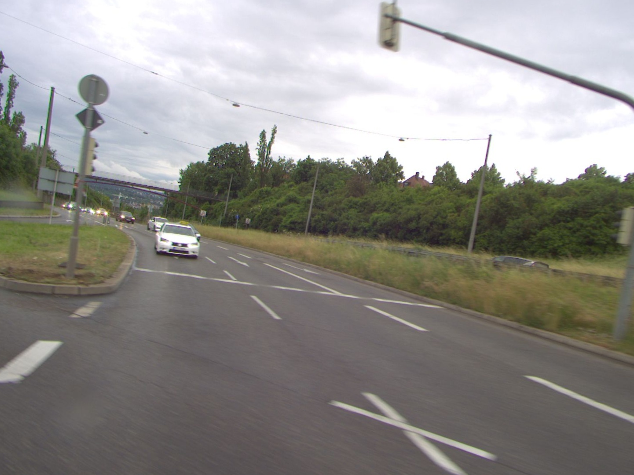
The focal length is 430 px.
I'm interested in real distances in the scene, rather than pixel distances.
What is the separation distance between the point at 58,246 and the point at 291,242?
61.0ft

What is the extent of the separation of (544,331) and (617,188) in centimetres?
2738

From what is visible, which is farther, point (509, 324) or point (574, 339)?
point (509, 324)

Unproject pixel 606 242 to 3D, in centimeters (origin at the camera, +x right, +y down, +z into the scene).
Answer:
(2105, 35, 3062)

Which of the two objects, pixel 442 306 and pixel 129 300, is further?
pixel 442 306

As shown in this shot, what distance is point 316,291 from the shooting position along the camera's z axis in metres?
14.4

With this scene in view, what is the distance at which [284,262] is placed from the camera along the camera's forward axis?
26.9 meters

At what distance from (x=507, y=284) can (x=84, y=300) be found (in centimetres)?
1229

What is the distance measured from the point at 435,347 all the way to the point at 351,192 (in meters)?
59.3

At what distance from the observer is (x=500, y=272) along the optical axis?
15.9 meters

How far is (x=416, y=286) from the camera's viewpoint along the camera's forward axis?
17.0 m

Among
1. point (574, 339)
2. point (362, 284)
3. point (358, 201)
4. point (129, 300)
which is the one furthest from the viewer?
point (358, 201)

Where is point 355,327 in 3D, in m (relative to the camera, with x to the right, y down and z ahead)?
(0.81, 1.80, 8.95)

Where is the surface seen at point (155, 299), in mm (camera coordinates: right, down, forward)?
(-3493, 1302, 9523)

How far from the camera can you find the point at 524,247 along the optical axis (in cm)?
3511

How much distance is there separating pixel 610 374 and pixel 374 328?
4.32m

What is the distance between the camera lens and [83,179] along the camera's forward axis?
9.70m

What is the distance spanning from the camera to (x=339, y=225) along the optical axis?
190 ft

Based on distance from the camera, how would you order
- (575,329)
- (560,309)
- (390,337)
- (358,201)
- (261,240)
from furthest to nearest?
(358,201)
(261,240)
(560,309)
(575,329)
(390,337)

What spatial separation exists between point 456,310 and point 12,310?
37.7 ft

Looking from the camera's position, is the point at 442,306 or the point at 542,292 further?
the point at 442,306

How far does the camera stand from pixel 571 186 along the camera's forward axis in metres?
37.8

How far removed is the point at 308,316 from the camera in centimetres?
976
